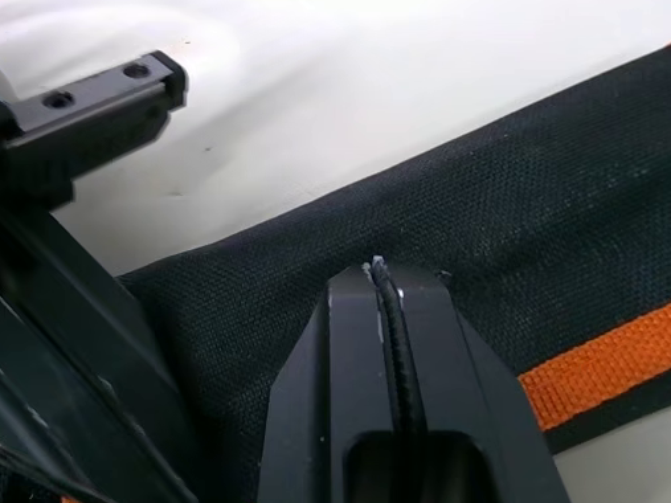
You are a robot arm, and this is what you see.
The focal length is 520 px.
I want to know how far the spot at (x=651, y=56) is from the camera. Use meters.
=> Roughly 0.146 meters.
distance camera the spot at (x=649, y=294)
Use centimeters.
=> Roughly 10.5 centimeters.
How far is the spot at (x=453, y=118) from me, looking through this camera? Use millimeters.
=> Roughly 149 millimeters.
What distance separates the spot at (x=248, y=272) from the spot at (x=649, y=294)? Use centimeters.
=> Roughly 8.3 centimeters.
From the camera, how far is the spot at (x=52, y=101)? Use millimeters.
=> Roughly 108 millimeters.
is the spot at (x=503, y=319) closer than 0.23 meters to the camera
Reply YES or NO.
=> YES.
